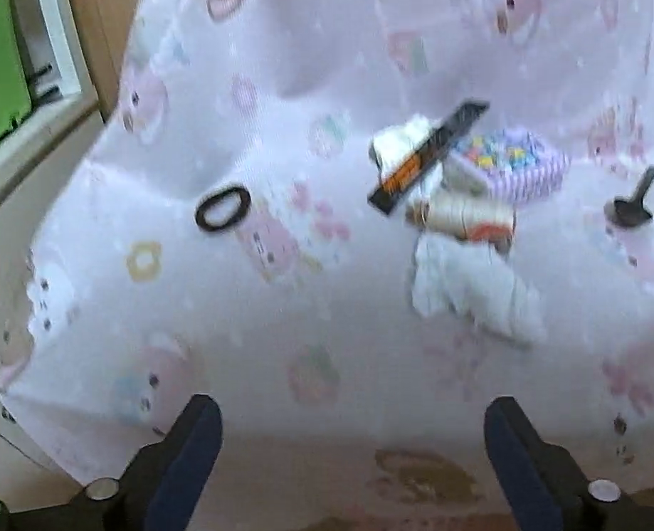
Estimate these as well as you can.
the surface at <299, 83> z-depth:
285 mm
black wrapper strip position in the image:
<429, 156>
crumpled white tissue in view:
yep
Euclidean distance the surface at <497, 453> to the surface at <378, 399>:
81 mm
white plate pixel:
not visible
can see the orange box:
nope
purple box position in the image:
<518, 164>
